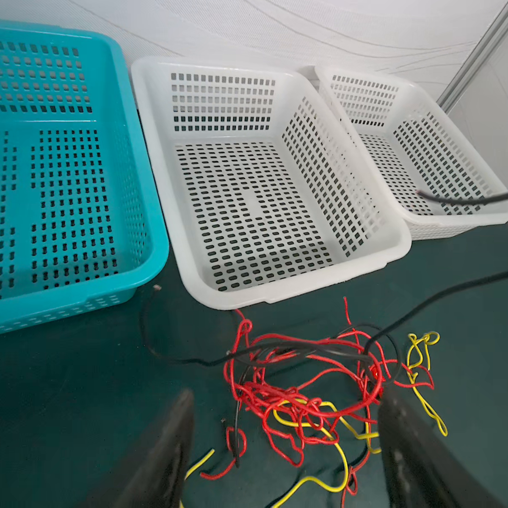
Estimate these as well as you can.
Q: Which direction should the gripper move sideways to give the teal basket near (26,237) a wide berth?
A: right
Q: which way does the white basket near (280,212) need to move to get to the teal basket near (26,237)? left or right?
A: left
